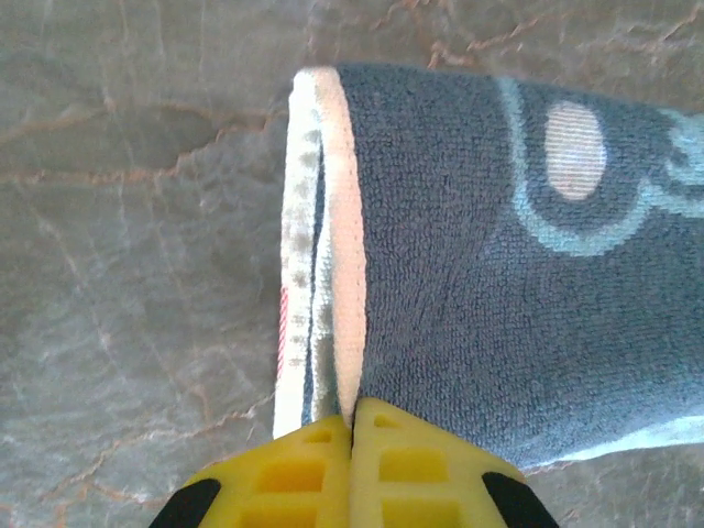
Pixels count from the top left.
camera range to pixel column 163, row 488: 0.13m
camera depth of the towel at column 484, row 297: 0.12m
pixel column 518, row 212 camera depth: 0.12m
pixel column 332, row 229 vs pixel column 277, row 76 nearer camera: Pixel column 332, row 229
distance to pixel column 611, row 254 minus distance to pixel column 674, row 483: -0.10m
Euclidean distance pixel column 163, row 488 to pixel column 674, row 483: 0.25m
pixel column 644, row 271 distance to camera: 0.13m
